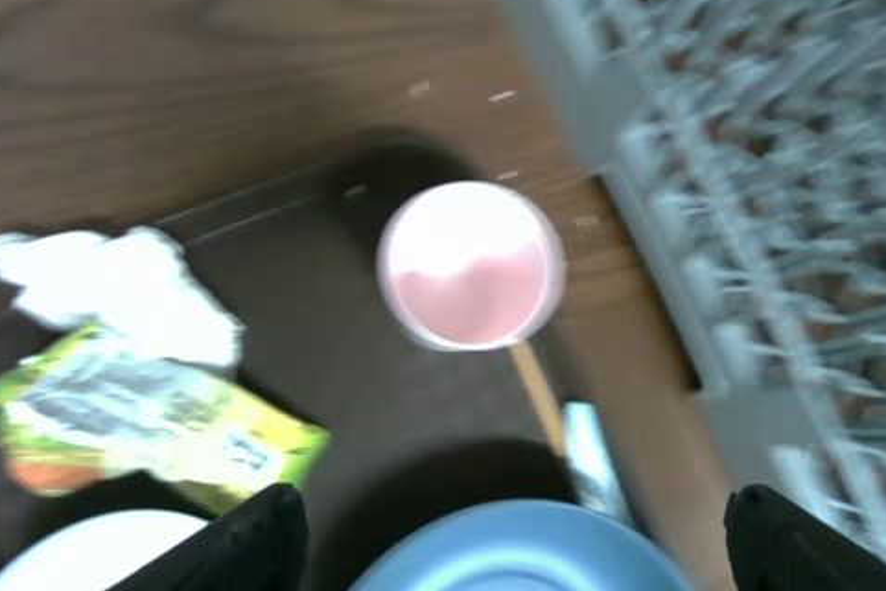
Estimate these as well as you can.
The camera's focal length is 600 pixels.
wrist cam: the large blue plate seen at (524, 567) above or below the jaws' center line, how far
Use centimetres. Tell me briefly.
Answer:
That's 19.2 centimeters down, gripper frame.
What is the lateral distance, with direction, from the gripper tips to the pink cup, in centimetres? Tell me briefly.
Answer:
Roughly 2.4 centimeters to the left for the pink cup.
